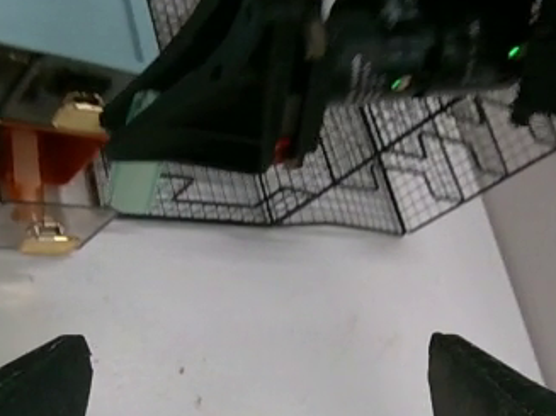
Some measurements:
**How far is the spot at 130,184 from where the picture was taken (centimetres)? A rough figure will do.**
around 36 cm

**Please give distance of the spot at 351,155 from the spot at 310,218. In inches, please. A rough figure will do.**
around 5 in

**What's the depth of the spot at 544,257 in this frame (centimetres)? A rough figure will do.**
around 89 cm

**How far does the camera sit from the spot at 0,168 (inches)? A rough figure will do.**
around 19 in

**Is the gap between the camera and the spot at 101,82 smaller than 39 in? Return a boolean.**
true

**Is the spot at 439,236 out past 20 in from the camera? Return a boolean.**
true

